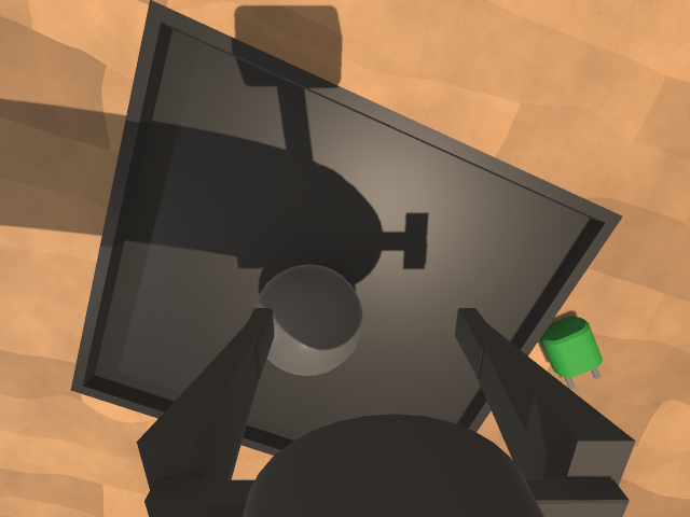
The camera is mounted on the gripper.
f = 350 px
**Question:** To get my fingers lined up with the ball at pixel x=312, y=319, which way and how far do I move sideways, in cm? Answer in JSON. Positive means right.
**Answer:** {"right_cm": -2.7}

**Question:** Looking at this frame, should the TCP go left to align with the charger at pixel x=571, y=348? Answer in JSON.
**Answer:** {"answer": false}

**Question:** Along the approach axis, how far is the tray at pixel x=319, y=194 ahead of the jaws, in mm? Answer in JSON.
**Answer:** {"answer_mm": 79}

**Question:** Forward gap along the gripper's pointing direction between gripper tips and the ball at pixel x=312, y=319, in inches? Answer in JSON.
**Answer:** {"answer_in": 0.6}

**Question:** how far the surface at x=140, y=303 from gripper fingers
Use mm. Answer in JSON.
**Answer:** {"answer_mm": 177}

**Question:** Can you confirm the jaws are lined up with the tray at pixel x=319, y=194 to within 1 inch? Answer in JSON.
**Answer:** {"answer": false}

